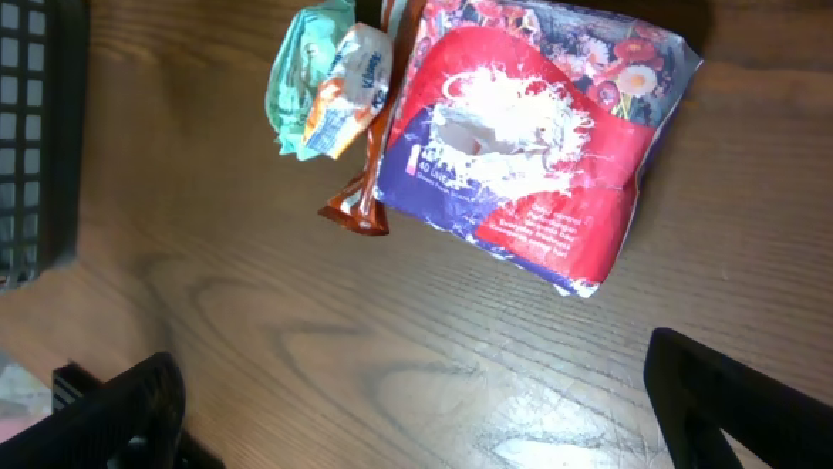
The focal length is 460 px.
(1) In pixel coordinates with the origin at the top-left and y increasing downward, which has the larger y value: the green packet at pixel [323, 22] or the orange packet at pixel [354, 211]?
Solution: the orange packet
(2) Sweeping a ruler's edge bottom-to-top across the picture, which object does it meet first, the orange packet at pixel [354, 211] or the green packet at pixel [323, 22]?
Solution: the orange packet
